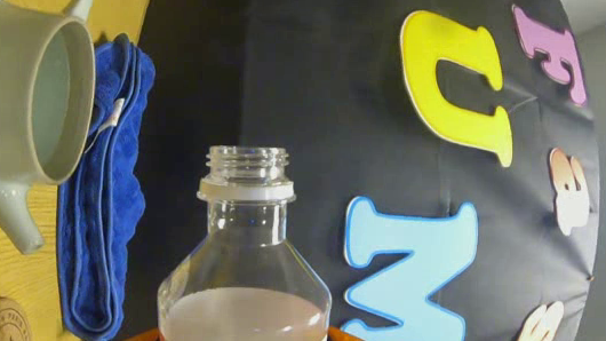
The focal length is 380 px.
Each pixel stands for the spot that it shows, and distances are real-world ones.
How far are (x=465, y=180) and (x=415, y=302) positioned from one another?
284 millimetres

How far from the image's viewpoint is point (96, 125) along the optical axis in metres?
0.278

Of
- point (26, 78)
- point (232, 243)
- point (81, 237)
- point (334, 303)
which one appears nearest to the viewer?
point (26, 78)

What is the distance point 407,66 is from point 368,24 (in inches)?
4.72

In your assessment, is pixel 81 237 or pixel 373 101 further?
pixel 373 101

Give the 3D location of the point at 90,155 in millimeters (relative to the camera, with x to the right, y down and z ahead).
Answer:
(-188, -16, 287)

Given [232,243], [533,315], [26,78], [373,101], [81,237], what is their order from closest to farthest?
1. [26,78]
2. [232,243]
3. [81,237]
4. [373,101]
5. [533,315]

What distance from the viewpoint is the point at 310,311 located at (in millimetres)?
109

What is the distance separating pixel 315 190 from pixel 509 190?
48.7 centimetres

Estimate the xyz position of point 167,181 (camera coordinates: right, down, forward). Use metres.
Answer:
(-0.191, 0.018, 0.491)

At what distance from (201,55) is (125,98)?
0.252 metres

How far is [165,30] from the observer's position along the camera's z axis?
20.71 inches

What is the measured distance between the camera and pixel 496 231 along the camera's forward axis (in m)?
0.698

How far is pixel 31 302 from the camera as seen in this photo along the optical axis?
0.638ft

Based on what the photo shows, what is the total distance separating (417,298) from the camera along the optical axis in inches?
23.24

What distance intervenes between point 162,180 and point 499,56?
33.90 inches

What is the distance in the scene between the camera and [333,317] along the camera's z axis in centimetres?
53.0

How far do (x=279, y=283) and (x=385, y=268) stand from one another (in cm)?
51.1

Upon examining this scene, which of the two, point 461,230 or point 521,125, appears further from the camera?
point 521,125

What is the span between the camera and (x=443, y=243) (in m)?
0.629

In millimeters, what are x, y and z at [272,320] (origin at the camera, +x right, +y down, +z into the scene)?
(-8, 51, 101)

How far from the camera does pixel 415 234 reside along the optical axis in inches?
23.97

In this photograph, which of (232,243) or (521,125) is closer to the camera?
(232,243)
